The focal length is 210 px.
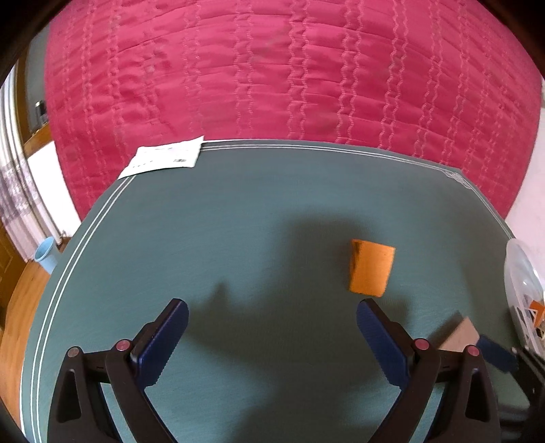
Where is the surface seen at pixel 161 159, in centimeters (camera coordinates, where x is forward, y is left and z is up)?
(30.9, 19.6, 13.9)

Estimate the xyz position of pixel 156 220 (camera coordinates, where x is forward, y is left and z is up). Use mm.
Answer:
(213, 134, 21)

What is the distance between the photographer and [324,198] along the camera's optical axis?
0.801 ft

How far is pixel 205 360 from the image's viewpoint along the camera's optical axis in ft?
0.39

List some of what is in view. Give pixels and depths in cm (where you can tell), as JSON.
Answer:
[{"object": "block", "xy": [460, 336]}, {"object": "red quilt", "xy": [273, 68], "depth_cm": 29.2}, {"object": "blue bucket", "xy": [46, 254]}, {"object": "white paper sheet", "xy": [165, 157], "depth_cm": 31.3}]

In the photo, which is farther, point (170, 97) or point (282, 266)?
point (170, 97)

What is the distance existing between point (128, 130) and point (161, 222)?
1.114 ft

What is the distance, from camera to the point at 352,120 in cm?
35.6

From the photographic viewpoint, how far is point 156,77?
28.1 centimetres

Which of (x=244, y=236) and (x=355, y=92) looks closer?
(x=244, y=236)

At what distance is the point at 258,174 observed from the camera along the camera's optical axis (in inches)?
10.97

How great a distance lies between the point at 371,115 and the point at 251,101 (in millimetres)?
246

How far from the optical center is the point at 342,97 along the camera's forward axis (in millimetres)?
326

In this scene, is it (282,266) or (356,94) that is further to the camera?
(356,94)

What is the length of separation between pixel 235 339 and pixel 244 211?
0.14 metres

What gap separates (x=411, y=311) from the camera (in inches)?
5.62

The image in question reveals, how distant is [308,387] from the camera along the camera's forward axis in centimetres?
10.9

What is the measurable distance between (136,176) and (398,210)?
40.0 centimetres
